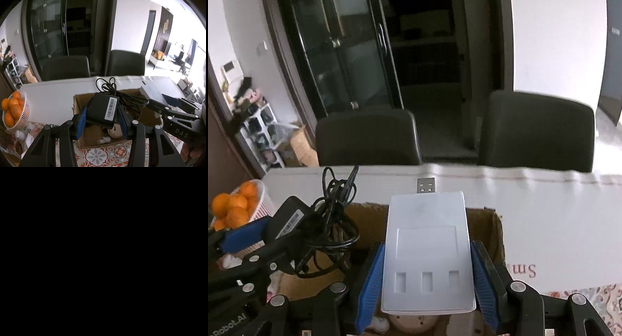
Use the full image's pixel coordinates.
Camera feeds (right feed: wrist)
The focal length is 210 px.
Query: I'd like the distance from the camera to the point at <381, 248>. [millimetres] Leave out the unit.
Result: 106
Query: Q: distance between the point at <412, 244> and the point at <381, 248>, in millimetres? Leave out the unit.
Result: 17
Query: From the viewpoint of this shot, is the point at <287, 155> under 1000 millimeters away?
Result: nope
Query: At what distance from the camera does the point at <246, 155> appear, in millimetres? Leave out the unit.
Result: 1524
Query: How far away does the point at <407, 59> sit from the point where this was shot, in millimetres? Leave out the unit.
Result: 2845
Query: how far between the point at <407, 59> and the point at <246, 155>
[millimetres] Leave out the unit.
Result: 2426
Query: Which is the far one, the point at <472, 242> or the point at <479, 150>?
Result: point at <479, 150>
